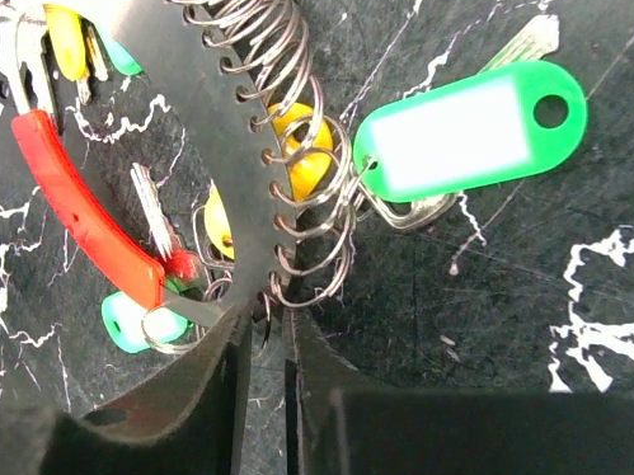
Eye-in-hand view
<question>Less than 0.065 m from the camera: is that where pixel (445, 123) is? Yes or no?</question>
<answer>no</answer>
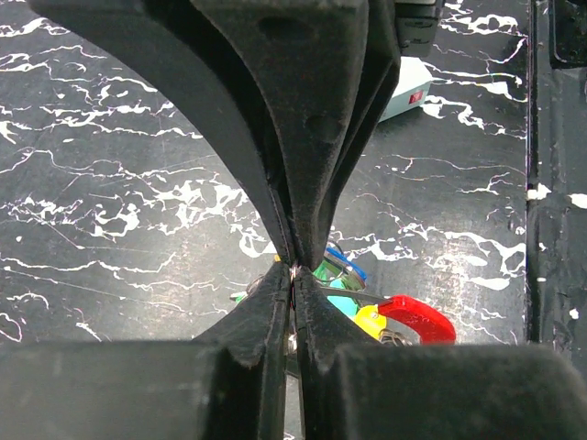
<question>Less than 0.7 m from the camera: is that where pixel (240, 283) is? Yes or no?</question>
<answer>yes</answer>
